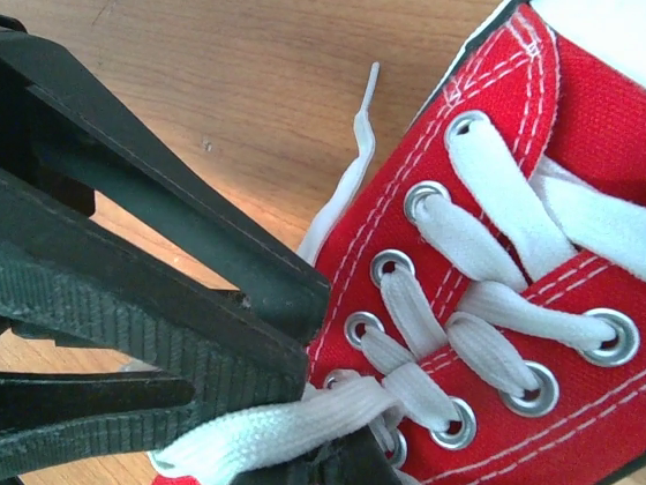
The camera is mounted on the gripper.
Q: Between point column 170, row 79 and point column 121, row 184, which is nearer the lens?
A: Point column 121, row 184.
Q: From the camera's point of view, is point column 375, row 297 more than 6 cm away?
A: Yes.
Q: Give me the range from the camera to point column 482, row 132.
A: 8.9 cm.
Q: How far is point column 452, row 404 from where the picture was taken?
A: 8.5 cm.
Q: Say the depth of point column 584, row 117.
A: 8.6 cm.
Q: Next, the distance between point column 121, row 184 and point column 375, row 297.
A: 5.6 cm.
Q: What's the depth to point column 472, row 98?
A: 9.6 cm.
